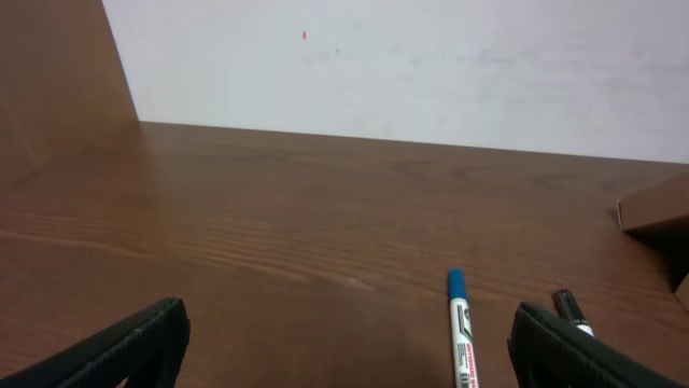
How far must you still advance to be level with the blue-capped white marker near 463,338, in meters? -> 0.117
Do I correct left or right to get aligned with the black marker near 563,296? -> right
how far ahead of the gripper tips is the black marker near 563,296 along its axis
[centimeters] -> 16.4
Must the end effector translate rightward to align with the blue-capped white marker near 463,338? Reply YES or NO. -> YES
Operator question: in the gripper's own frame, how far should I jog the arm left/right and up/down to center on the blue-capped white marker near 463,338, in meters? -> right 0.088, down 0.141
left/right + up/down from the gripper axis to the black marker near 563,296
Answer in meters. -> right 0.191, down 0.142
